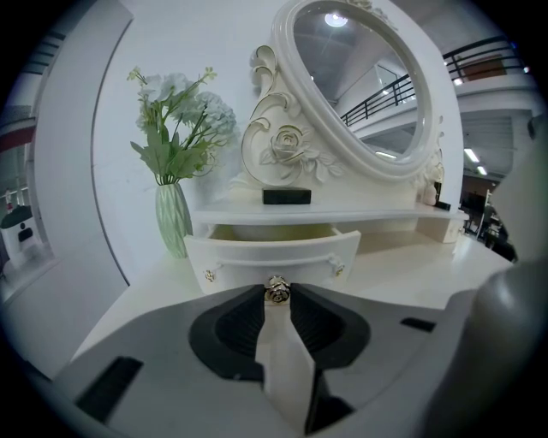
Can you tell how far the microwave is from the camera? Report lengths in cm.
I'd need a view that shows the microwave, and this one doesn't.
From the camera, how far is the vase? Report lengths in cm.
16.4 cm.
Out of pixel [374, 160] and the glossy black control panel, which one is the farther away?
I can't see the glossy black control panel here.
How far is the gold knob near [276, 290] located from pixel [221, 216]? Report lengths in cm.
8.6 cm.
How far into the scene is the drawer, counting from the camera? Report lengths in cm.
10.6 cm.
